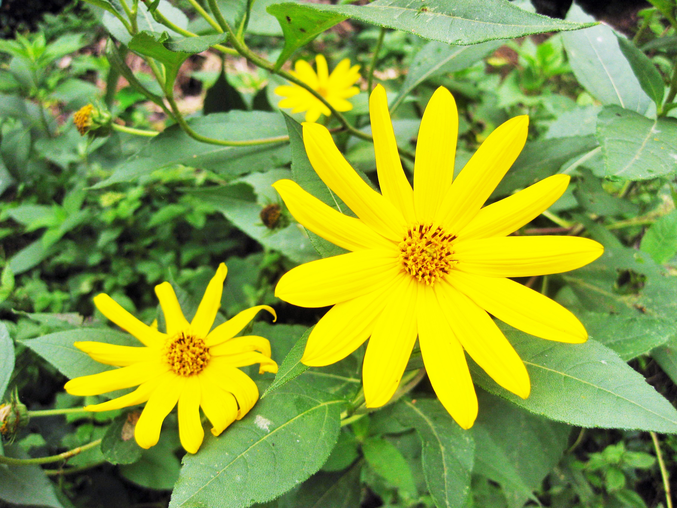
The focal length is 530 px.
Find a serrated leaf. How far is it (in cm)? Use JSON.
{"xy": [442, 62], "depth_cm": 20.5}
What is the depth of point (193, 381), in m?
0.149
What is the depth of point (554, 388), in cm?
12.2
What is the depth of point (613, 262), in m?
0.190
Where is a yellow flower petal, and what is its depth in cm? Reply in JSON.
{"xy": [525, 255], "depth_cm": 12.5}
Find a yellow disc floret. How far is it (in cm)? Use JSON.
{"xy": [426, 252], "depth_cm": 13.4}
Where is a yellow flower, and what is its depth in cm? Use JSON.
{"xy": [428, 259], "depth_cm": 13.4}
